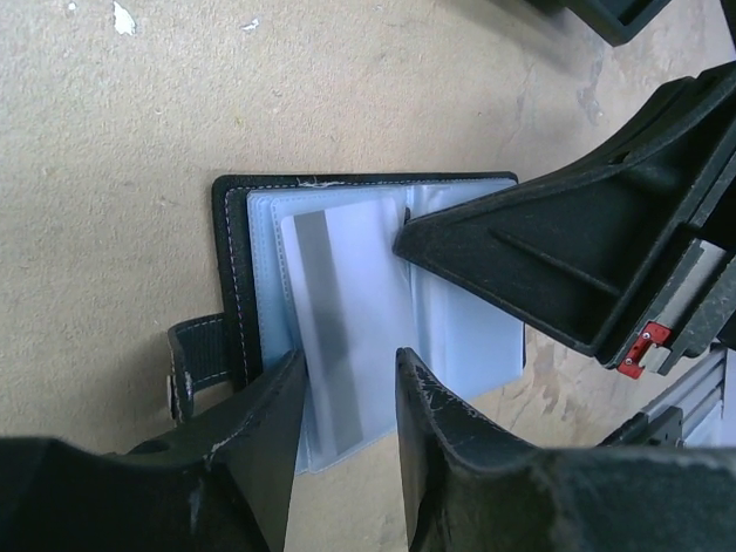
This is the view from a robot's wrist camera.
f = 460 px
Query: What's the depth to pixel (667,54)? (in metres)
Result: 0.37
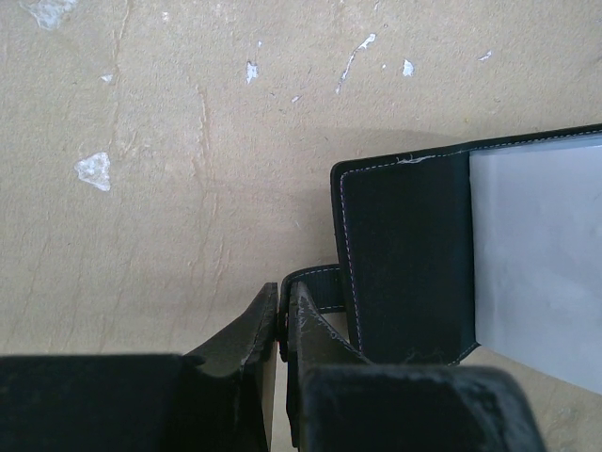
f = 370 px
Query: What's the depth to pixel (482,103)? (in metres)
Result: 0.17
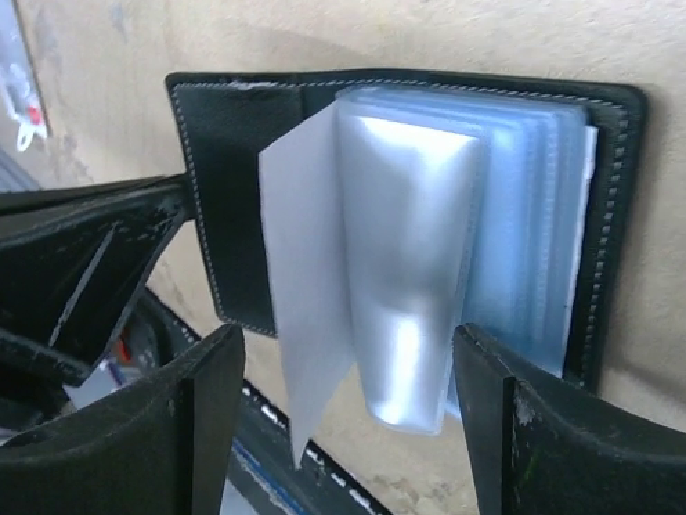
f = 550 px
Query: What's the depth to pixel (256,442)? (in metres)
Result: 0.33
